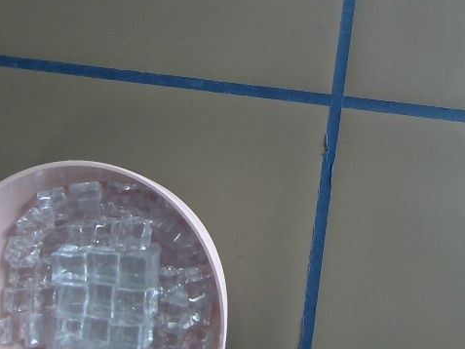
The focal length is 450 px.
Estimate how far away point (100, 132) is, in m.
0.397
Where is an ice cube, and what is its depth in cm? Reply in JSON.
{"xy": [67, 258], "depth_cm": 32.7}
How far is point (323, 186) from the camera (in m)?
0.379
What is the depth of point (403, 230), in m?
0.372
